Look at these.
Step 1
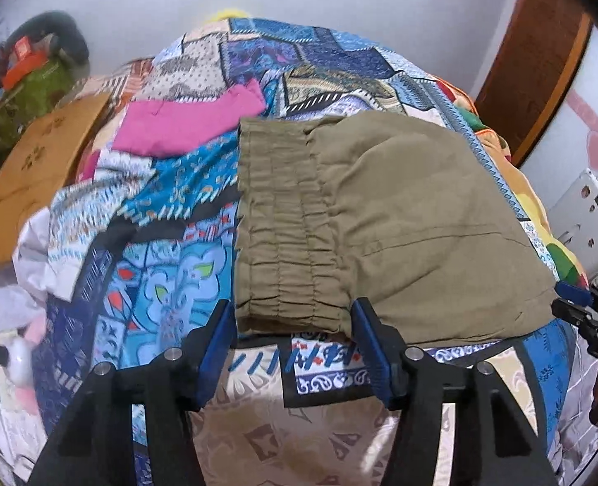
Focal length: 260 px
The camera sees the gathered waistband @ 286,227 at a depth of 13.6 centimetres.
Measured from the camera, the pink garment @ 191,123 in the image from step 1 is 34.1 centimetres away.
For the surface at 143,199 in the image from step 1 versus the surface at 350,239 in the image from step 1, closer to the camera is the surface at 350,239 in the image from step 1.
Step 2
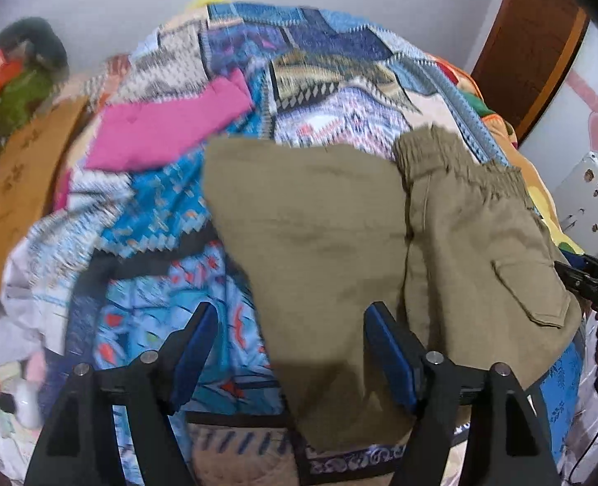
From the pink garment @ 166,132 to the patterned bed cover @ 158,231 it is 16.4 centimetres.
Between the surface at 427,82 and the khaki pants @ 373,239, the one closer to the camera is the khaki pants @ 373,239.
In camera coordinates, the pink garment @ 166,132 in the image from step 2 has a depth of 28.9 centimetres.
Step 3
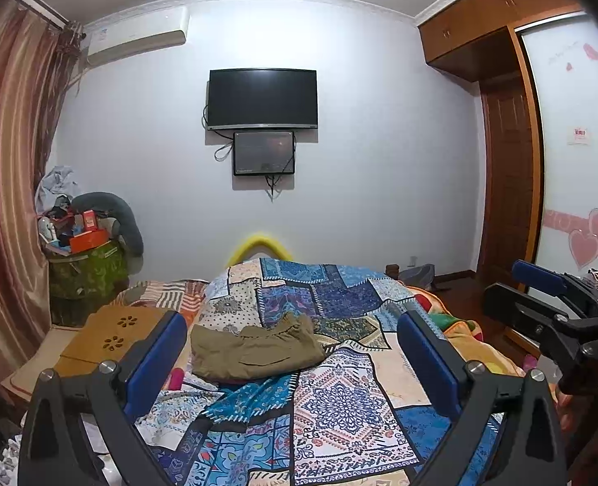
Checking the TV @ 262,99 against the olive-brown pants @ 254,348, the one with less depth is the olive-brown pants.
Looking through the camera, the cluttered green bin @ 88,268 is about 111.2 centimetres away.
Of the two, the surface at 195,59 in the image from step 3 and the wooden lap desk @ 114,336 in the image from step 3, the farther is the surface at 195,59 in the image from step 3.
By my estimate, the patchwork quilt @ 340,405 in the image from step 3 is 37.0 centimetres from the camera.
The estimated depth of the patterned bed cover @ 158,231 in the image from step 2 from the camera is 21.7 centimetres.
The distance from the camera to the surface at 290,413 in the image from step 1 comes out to 10.0 centimetres.
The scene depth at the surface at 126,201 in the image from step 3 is 149.2 centimetres.
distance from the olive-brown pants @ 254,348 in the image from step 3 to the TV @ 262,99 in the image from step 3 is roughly 150.2 centimetres
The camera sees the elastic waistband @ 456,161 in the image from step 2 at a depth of 14.8 centimetres.
